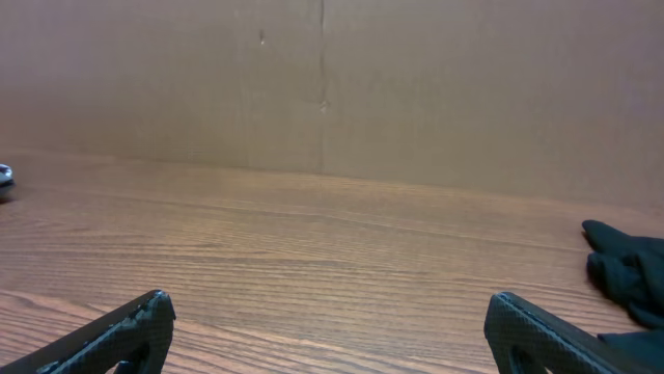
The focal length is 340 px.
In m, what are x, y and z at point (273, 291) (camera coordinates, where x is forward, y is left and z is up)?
(0.365, 0.060, -0.114)

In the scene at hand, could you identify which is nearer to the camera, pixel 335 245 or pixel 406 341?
pixel 406 341

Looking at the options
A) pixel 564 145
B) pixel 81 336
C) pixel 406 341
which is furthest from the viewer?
pixel 564 145

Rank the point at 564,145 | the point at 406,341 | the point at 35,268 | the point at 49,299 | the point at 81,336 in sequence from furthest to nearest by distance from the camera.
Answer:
1. the point at 564,145
2. the point at 35,268
3. the point at 49,299
4. the point at 406,341
5. the point at 81,336

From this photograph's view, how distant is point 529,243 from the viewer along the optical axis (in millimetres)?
461

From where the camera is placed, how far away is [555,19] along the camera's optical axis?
48.4 centimetres

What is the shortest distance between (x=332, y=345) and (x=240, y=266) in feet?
0.502

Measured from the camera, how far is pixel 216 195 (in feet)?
1.836

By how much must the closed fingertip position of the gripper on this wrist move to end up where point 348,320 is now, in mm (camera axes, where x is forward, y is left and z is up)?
(237, -19, -98)

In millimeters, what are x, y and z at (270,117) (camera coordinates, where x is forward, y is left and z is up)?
(617, 108, 124)

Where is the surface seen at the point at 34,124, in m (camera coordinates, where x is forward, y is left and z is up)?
(0.706, 0.624, 0.131)

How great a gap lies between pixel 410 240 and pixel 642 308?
0.243 metres

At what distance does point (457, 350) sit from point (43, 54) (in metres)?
0.834

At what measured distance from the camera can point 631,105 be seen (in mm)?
518

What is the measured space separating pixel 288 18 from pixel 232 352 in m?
0.481

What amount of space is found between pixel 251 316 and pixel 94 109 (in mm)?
588

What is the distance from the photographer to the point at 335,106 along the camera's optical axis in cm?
58.9

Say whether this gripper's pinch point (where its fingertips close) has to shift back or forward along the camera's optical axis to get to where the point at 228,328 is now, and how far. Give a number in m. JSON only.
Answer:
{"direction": "forward", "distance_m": 0.222}

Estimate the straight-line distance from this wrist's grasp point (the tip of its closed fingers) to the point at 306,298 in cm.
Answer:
27.6

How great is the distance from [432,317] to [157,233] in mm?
365

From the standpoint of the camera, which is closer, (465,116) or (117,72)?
(465,116)

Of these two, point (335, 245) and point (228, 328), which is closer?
point (228, 328)

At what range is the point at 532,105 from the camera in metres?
0.539

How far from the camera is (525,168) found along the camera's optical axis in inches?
23.00

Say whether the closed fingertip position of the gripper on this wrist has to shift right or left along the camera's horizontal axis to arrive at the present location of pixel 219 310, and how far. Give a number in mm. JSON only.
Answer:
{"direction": "left", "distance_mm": 110}

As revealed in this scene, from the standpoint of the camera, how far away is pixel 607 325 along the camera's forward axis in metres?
0.334

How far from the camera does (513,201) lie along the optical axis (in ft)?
1.896
